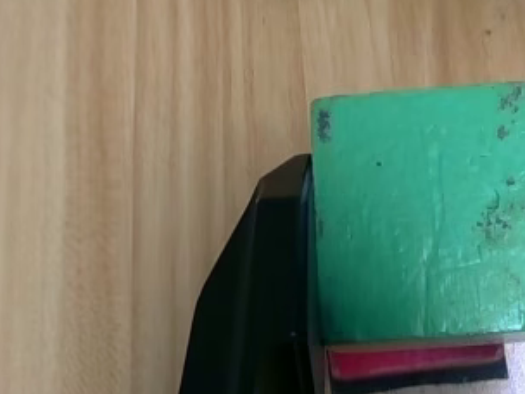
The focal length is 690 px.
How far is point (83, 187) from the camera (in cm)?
21.6
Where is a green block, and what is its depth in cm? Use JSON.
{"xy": [442, 242], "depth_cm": 10.8}
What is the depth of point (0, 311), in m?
0.202
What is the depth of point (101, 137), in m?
0.223
